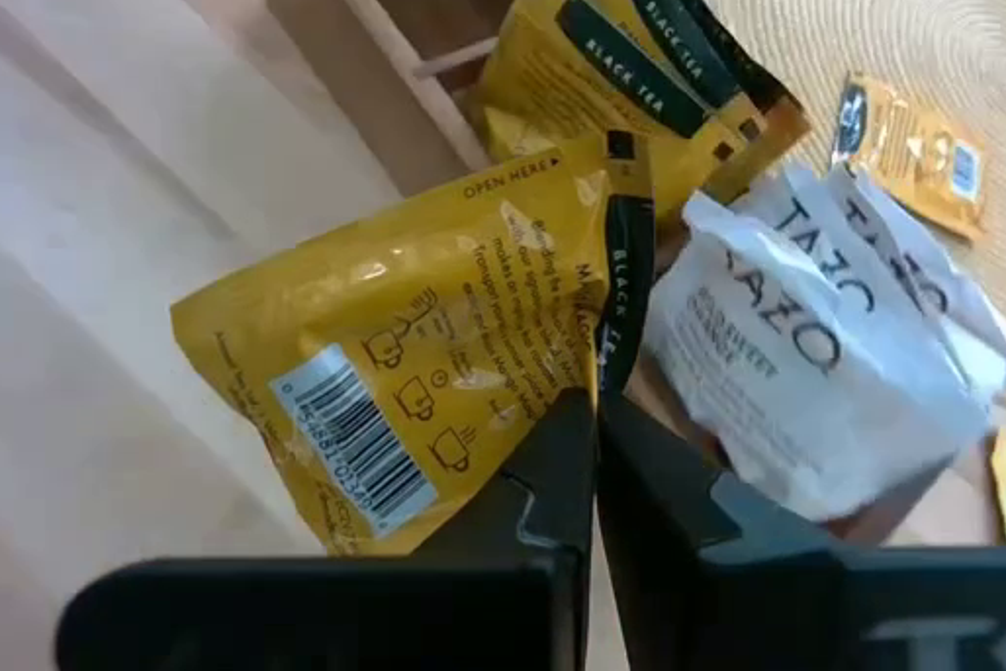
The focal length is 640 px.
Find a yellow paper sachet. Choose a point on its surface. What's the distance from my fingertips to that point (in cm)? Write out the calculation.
Where the fingertips would meet: at (604, 426), depth ≈ 10.9 cm
Yellow paper sachet: at (400, 339), depth ≈ 10.6 cm
Forward = object depth - fingertip depth = 10.6 - 10.9 = -0.3 cm
Right of the fingertips ≈ -3.4 cm
Down from the fingertips ≈ -1.5 cm
Distance = √(forward² + right² + down²) = √((-0.3)² + (-3.4)² + (-1.5)²) = 3.7 cm
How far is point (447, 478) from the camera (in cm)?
11.1
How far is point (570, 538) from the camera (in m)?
0.060
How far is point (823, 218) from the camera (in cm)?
15.3
